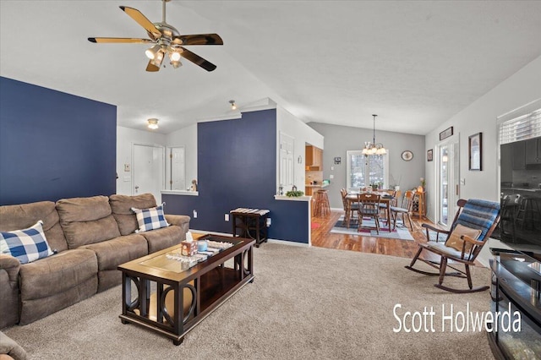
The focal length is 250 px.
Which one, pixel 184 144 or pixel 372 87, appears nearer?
pixel 372 87

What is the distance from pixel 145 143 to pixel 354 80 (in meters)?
5.15

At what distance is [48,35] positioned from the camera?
2490mm

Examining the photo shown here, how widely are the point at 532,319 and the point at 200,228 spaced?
495 cm

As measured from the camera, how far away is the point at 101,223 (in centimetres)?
324

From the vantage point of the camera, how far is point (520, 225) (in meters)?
1.76

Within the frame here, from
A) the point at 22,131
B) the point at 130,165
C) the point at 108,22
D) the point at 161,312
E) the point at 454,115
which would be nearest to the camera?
the point at 161,312

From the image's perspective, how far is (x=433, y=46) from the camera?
7.64ft

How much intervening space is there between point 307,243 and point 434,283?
6.34 ft

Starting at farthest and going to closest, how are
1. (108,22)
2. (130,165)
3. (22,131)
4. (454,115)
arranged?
(130,165)
(454,115)
(22,131)
(108,22)

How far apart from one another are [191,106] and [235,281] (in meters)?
3.51

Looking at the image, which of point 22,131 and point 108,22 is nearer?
point 108,22

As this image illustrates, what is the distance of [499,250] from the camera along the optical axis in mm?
2027

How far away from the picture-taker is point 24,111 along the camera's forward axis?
3199 mm

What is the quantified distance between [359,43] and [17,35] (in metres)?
3.30

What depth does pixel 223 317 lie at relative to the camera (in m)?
2.22

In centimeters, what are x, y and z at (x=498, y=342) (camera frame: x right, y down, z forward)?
(151, 108, 167)

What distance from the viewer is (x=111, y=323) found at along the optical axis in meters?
2.13

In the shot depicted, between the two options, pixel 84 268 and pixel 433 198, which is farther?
pixel 433 198

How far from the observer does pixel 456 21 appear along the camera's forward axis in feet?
6.29

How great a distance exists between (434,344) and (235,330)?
152 centimetres

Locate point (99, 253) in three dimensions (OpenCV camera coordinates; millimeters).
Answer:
(-1813, 774, 2680)

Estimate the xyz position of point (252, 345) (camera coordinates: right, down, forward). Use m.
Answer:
(-0.14, 1.23, 1.88)
